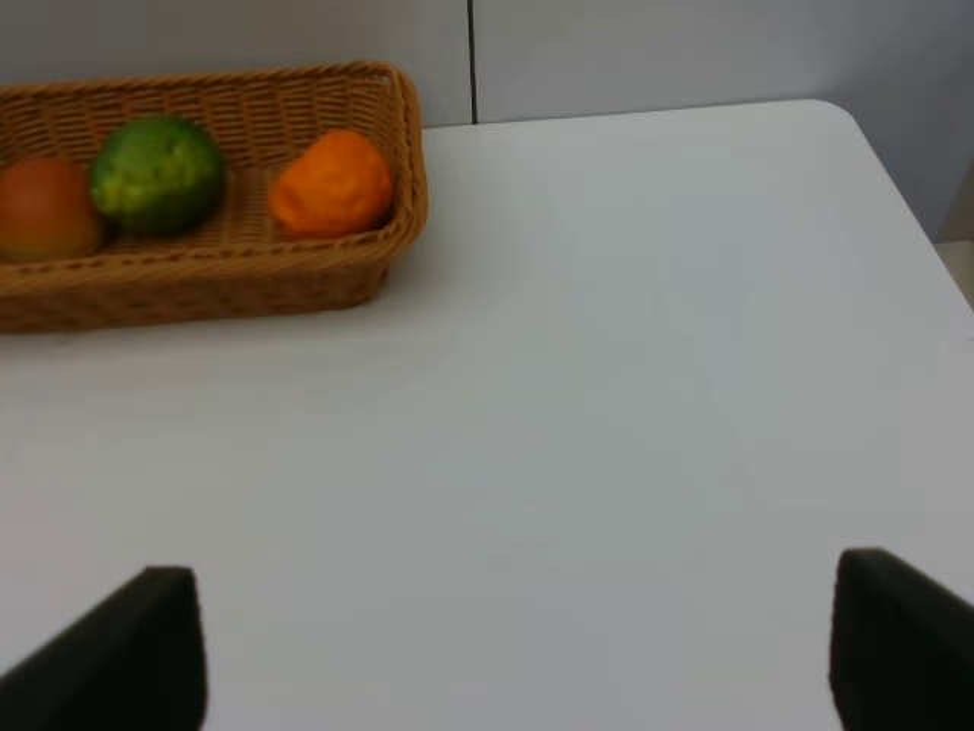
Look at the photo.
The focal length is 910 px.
gripper tip distance to the tan basket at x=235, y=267:
40 cm
gap fingertips the orange at x=332, y=194:
42 cm
